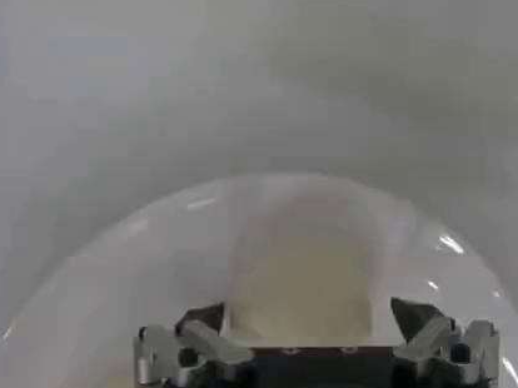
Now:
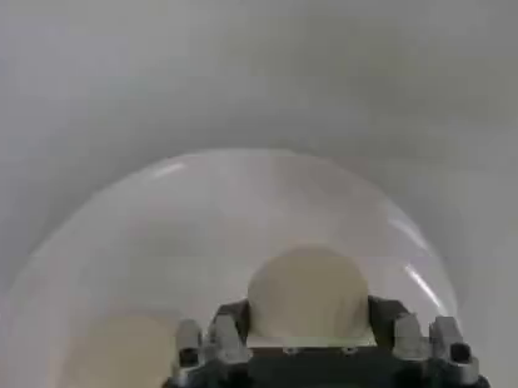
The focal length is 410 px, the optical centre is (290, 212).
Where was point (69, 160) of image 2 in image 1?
[81, 180]
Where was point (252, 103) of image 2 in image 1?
[284, 119]
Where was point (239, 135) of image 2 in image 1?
[269, 155]
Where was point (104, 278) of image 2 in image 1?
[114, 312]
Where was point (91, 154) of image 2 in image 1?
[105, 173]
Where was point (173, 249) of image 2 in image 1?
[191, 281]
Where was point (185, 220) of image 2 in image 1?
[206, 250]
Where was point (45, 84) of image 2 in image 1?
[58, 95]
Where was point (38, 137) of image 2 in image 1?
[48, 153]
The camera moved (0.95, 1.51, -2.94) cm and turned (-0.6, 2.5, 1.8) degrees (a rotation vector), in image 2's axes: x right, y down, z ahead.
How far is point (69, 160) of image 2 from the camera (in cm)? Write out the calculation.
Same point in image 1: (81, 180)
Lens distortion: small
Corrected for the turn = (81, 180) rotated by (0.6, -2.5, -1.8) degrees = (57, 182)
Disparity in y = 182 - 160 = 22 px
Pixels from centre = 182 - 212 = -30 px
Depth = (focal length × move down - pixels from centre × move ahead) / disparity = (410 × 1.51 - (-30) × (-2.94)) / 22 = (619.1 - 88.2) / 22 = 530.9 / 22 = 24.1 cm
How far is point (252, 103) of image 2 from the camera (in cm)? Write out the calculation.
Same point in image 1: (284, 119)
Lens distortion: small
Corrected for the turn = (284, 119) rotated by (0.6, -2.5, -1.8) degrees = (263, 115)
Disparity in y = 115 - 103 = 12 px
Pixels from centre = 115 - 212 = -97 px
Depth = (focal length × move down - pixels from centre × move ahead) / disparity = (410 × 1.51 - (-97) × (-2.94)) / 12 = (619.1 - 285.18) / 12 = 333.92 / 12 = 27.8 cm
